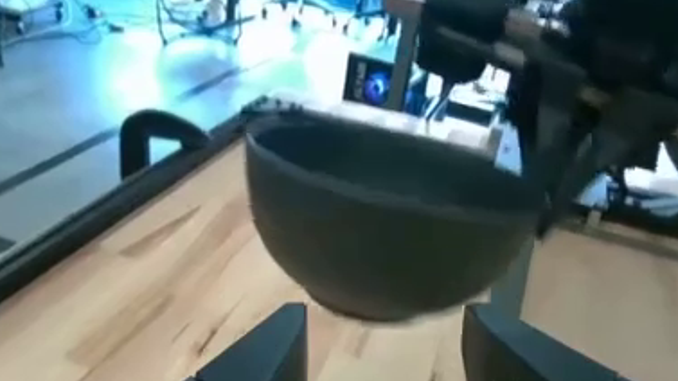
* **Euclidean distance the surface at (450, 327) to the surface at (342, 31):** 170 in.
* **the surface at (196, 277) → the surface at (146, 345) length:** 3 in.
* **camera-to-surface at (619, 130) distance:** 11 in.
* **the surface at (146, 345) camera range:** 15 in.
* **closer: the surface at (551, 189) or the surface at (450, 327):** The surface at (551, 189).
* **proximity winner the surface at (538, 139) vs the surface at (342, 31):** The surface at (538, 139).
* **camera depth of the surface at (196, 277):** 18 in.
